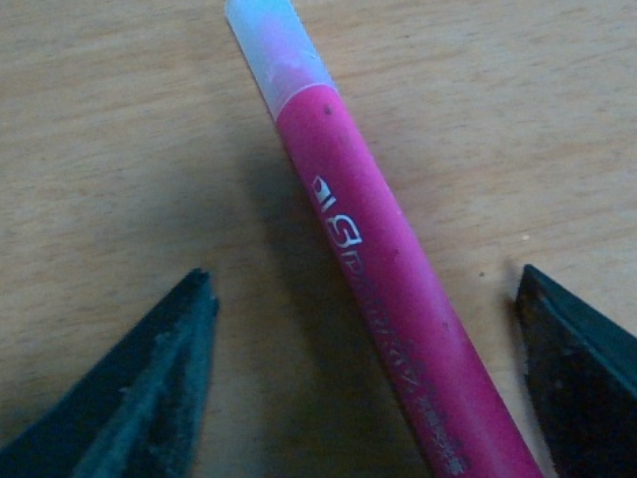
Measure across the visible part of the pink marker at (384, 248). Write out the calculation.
Real size: about 1.4 cm
Opposite edges: (343, 270), (413, 233)
Size in the image = sqrt((413 - 343)^2 + (270 - 233)^2) = 79 px
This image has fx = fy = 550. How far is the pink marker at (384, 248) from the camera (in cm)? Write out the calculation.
Depth = focal length * real size / size in the image = 550 * 1.4 / 79 = 9.7 cm
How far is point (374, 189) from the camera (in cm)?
9.9
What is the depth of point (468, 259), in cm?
10.7
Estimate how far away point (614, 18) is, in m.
0.133
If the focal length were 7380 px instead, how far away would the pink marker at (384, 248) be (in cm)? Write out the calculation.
Depth = focal length * real size / size in the image = 7380 * 1.4 / 79 = 130.8 cm
